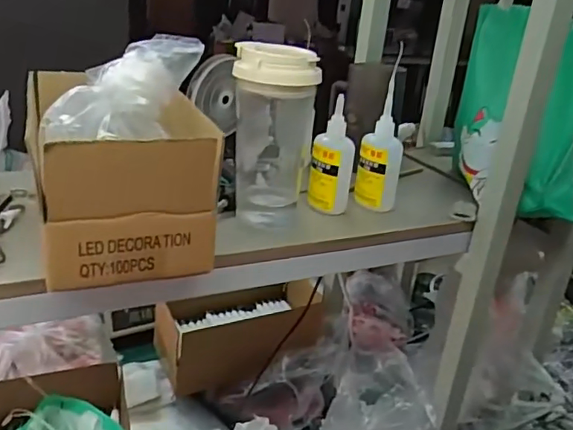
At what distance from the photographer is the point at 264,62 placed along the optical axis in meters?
0.532

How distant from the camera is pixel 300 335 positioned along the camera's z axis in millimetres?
945

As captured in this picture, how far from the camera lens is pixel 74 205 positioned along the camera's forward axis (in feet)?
1.385

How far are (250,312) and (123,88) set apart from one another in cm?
62.2

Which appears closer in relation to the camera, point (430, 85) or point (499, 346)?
point (499, 346)

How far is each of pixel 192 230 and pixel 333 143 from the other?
9.44 inches

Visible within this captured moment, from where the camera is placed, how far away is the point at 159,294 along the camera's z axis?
574 millimetres

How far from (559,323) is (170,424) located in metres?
0.717

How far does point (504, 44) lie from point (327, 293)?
54.7cm

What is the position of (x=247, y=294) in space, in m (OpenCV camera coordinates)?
(-0.075, 0.155, 1.057)

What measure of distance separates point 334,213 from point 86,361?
487 mm

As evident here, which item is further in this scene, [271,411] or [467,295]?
[271,411]

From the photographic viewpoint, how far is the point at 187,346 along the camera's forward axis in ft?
2.968

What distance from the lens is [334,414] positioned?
78.7 cm

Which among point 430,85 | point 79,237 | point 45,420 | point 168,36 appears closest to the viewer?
point 79,237

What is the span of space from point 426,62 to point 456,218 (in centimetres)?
44.7

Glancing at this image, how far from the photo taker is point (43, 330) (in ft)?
2.881

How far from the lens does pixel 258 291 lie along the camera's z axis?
42.02 inches

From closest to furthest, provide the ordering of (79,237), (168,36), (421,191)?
(79,237), (168,36), (421,191)

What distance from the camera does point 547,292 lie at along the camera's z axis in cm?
83.0

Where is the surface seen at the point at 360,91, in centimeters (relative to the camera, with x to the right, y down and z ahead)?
(10.8, -18.1, 80.0)

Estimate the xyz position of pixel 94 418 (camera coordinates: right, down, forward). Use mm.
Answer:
(-210, 223, 599)

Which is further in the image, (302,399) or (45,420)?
(302,399)
